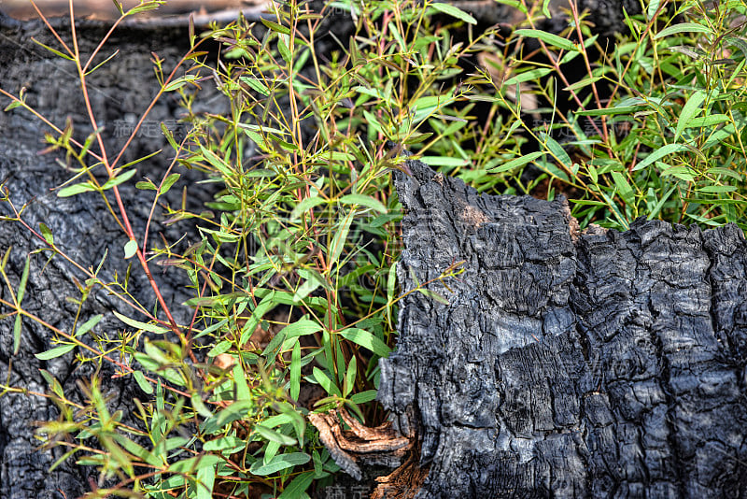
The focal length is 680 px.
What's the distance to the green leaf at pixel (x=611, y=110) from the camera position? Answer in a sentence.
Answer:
In this image, the depth of the green leaf at pixel (x=611, y=110) is roughly 22.7 in.
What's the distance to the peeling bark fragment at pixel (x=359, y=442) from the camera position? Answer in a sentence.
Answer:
In this image, the depth of the peeling bark fragment at pixel (x=359, y=442) is roughly 19.2 in.
